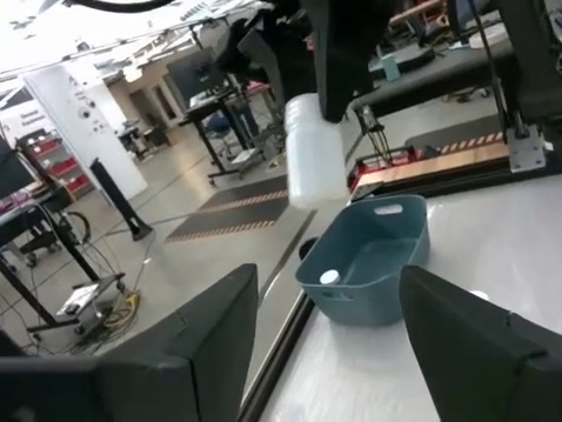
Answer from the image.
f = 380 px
Which fits the blank to make this true, farther from or closer to: 'the white-capped bottle located at x=318, y=175 is ___ the camera than the round white cap located at x=330, y=276'?
1. farther from
2. closer to
Answer:
2
A list sorted from nearest to farthest from the camera puts the round white cap located at x=330, y=276 before the white-capped bottle located at x=318, y=175. Is that order correct or wrong?
1. wrong
2. correct
Answer:
1
